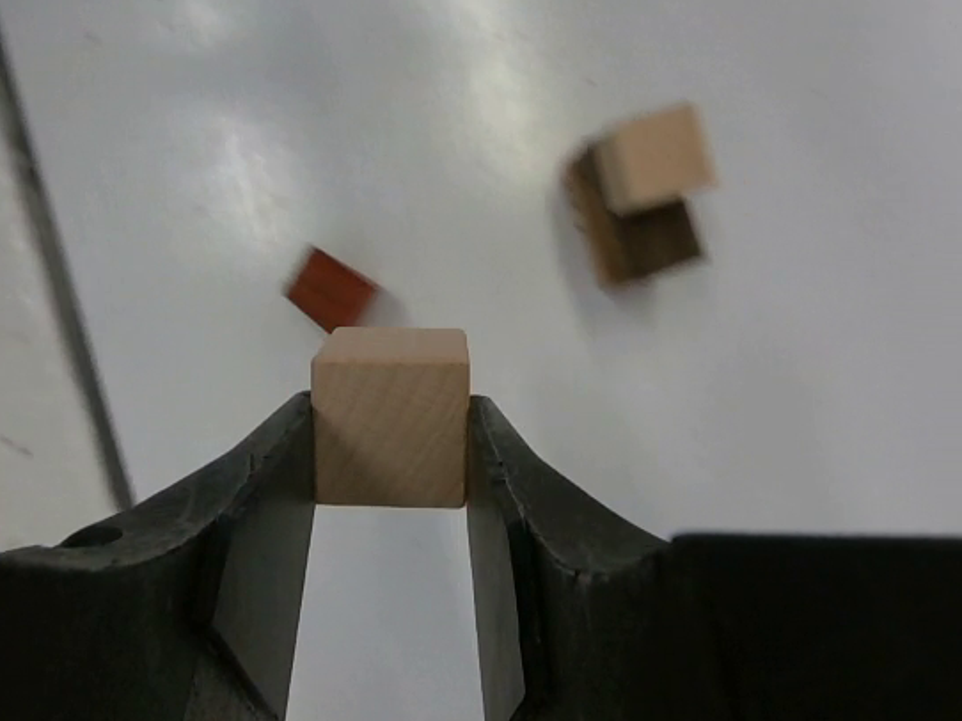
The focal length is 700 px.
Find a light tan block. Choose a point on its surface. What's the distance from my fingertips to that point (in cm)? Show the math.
Where the fingertips would meet: pixel (392, 409), depth ≈ 14.9 cm
Light tan block: pixel (389, 416), depth ≈ 13.3 cm
Forward = object depth - fingertip depth = 13.3 - 14.9 = -1.6 cm
Right of the fingertips ≈ 0.0 cm
Down from the fingertips ≈ -0.1 cm
Straight-line distance = √(forward² + right² + down²) = √((-1.6)² + 0.0² + (-0.1)²) = 1.6 cm
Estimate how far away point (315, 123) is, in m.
0.347
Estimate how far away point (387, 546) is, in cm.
35.6
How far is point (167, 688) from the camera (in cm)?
6.5
